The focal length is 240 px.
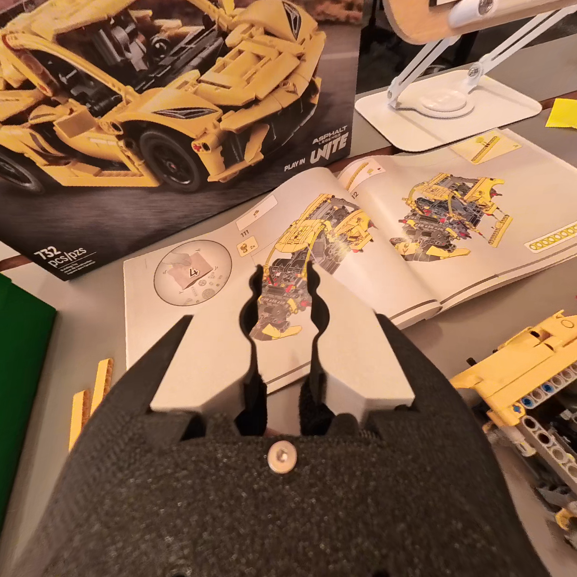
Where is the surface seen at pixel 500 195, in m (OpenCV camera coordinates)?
(0.238, -0.105, 0.272)

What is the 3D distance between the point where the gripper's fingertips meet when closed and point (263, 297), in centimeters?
8.7

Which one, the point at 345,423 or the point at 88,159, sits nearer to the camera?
the point at 345,423

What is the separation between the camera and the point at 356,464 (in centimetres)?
4.9

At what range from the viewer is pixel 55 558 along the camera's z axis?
0.040 m

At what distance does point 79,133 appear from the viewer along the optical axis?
0.189 m

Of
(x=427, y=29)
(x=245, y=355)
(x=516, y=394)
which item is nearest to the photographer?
(x=245, y=355)

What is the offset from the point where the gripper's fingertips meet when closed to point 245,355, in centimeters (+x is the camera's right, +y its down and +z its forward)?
(-1.4, 3.6, -7.6)

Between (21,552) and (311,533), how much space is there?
256 mm

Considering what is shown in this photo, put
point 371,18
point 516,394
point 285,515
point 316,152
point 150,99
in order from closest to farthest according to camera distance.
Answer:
point 285,515 < point 516,394 < point 150,99 < point 316,152 < point 371,18

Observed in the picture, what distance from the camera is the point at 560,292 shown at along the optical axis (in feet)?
0.697

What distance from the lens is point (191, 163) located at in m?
0.243

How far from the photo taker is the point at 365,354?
77 millimetres

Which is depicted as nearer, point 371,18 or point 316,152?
point 316,152

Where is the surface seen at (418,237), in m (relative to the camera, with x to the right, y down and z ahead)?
(0.121, -0.048, 0.226)

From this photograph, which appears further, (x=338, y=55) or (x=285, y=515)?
(x=338, y=55)

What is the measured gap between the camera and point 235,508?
43mm

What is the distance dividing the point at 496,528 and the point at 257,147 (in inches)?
11.91

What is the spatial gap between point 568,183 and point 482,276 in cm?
20.2

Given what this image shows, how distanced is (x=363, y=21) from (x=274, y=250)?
2.957 m

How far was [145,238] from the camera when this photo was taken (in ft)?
0.909

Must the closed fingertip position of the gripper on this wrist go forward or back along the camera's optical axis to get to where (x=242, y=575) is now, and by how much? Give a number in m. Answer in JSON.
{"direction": "back", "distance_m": 0.116}

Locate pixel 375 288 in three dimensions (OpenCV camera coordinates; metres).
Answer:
(0.069, 0.000, 0.192)

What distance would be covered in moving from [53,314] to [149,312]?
0.339 ft

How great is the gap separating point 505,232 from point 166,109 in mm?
336

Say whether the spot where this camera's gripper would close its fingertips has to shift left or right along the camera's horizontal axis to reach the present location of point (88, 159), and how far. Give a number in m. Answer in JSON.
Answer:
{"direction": "left", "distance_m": 0.167}

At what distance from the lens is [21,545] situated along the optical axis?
16.3 centimetres
